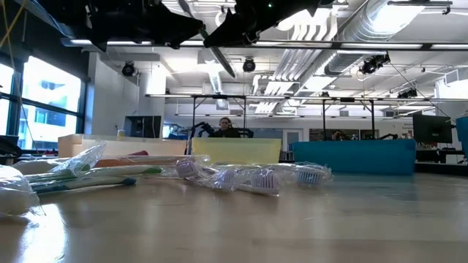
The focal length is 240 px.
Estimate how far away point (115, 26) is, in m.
0.44
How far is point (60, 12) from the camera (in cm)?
40.8
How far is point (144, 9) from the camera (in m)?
0.37
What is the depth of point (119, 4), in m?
0.47
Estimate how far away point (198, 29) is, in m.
0.47
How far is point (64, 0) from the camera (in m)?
0.41
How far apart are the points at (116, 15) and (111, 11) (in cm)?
1.9
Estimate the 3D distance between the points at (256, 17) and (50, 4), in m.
0.35
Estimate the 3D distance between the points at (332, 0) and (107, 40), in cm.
44.6
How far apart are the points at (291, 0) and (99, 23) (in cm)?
35.3
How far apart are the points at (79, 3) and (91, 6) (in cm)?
3.4
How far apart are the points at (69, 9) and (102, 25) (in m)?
0.05
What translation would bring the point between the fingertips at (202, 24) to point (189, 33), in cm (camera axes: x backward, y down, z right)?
-1.8, 0.9, -2.8
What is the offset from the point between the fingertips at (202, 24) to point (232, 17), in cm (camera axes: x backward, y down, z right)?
3.3, 0.3, 5.6
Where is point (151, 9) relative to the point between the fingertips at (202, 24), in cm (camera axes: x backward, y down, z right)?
3.9, -0.9, -8.5
